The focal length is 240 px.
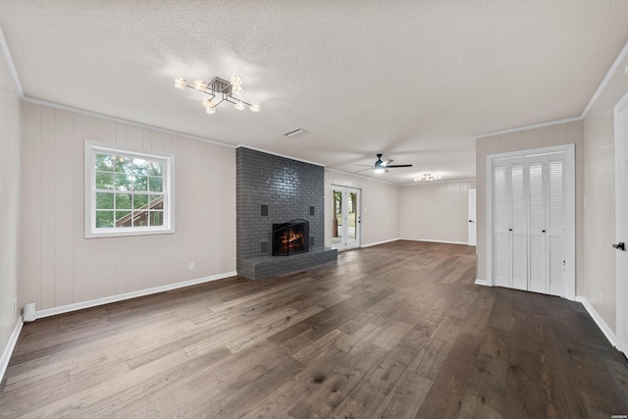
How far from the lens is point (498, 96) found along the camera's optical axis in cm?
270

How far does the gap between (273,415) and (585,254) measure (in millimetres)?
4314

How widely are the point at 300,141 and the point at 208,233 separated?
2.46 meters

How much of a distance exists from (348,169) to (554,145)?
14.8 feet

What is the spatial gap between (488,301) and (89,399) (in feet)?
14.3

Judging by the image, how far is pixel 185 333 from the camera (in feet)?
8.23

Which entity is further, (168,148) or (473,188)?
(473,188)

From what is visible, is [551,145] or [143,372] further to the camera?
[551,145]

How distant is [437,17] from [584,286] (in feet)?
13.3

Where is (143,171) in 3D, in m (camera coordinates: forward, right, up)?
(3.79, -2.74, 0.62)

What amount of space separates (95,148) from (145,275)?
1965 mm

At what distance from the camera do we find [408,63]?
2080mm

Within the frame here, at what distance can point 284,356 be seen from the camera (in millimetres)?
2086

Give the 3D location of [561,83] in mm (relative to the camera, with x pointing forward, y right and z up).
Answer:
(2449, 2578, 1307)

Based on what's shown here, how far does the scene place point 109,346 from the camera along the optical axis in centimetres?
227

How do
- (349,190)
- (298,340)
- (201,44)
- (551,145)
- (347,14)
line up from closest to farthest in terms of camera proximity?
(347,14), (201,44), (298,340), (551,145), (349,190)

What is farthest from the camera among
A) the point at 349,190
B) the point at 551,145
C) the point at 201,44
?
the point at 349,190

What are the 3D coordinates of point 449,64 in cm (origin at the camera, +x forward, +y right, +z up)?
(209, 121, 129)

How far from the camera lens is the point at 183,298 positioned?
11.5ft

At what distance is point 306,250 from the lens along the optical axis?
5.84 m

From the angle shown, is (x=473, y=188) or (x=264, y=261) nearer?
(x=264, y=261)

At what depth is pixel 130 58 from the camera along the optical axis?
2033 millimetres

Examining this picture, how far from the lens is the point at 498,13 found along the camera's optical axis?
5.11 feet
